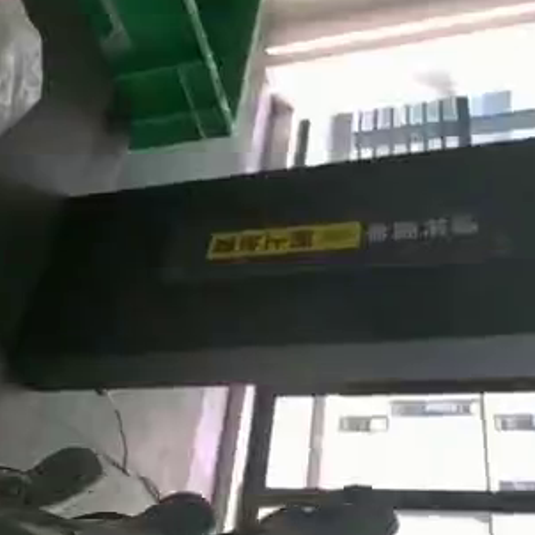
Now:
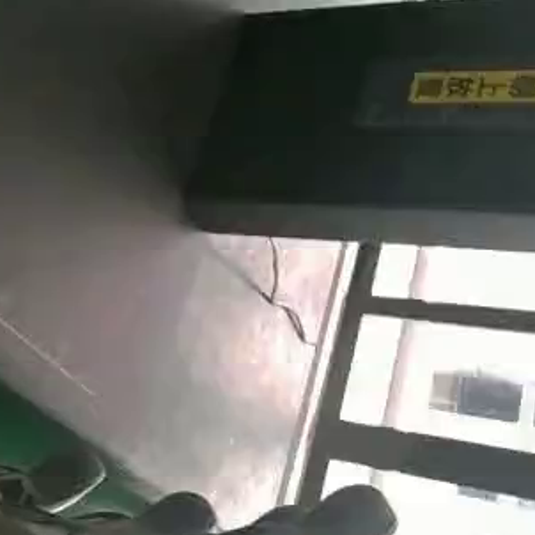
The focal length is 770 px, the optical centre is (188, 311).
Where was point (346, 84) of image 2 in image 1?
[154, 249]
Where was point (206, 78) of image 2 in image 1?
[30, 253]
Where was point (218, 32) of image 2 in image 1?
[44, 215]
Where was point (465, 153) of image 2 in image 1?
[254, 296]
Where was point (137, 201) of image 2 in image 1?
out of view
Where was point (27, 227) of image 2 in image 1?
out of view
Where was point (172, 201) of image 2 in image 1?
out of view
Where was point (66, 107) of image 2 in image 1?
out of view
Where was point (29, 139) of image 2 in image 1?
out of view
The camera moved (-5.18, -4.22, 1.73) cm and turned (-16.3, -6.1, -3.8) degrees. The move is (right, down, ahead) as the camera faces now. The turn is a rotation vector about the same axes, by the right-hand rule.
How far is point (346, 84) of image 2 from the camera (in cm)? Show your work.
Match in image 1: (154, 249)
Lens distortion: small
Without the rotation = (154, 249) rotated by (16.3, 6.1, 3.8) degrees = (249, 17)
Shift in x = 249 - 346 = -97 px
Pixels from centre = 249 - 188 = 61 px
Depth = (focal length × move right - pixels from centre × move ahead) / shift = (770 × (-5.18) - 61 × 1.73) / (-97) = (-3988.6 - 105.53) / (-97) = -4094.13 / (-97) = 42.2 cm
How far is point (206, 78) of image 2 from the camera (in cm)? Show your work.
Match in image 1: (30, 253)
Lens distortion: small
Without the rotation = (30, 253) rotated by (16.3, 6.1, 3.8) degrees = (119, 16)
Shift in x = 119 - 206 = -87 px
Pixels from centre = 119 - 188 = -69 px
Depth = (focal length × move right - pixels from centre × move ahead) / shift = (770 × (-5.18) - (-69) × 1.73) / (-87) = (-3988.6 - (-119.37)) / (-87) = -3869.23 / (-87) = 44.5 cm
